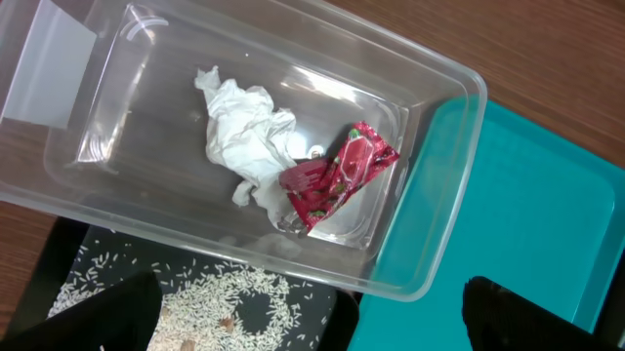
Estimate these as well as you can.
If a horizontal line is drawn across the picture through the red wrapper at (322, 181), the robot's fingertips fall below it.
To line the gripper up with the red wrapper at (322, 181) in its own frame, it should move 0.8cm right and 5.9cm down.
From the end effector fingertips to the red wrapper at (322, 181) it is 19.5cm.
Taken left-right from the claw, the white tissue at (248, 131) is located 5.4cm left.
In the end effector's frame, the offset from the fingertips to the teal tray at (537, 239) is 27.4cm right, 16.6cm down and 24.2cm forward.
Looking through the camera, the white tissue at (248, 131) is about 26.1cm away.
